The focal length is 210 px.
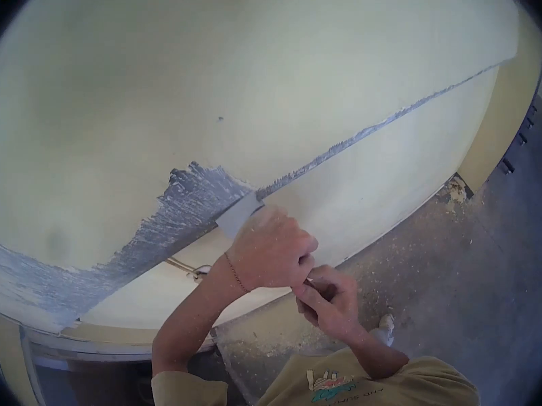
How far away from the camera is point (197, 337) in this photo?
23.5 centimetres

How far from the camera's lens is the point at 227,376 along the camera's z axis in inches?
48.98

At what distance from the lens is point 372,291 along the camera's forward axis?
46.69 inches

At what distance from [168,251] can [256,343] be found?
4.657ft

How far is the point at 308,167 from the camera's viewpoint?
0.873 ft

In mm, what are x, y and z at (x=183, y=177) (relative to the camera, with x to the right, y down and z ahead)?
(-87, -26, 194)

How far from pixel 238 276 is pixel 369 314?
4.402 ft

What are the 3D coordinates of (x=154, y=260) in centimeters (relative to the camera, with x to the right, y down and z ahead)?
(-18.1, 8.9, 27.8)

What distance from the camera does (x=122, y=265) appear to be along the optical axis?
0.25 m

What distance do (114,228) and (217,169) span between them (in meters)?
0.15

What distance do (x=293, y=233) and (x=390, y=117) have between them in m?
0.22

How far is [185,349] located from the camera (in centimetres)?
23.1

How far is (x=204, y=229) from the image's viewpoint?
0.27 m

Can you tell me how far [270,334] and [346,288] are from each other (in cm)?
134.5

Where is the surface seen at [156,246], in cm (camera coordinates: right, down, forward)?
(-15.9, 5.9, 25.4)

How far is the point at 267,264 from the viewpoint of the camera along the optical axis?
213 mm

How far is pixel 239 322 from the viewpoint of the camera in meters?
1.37
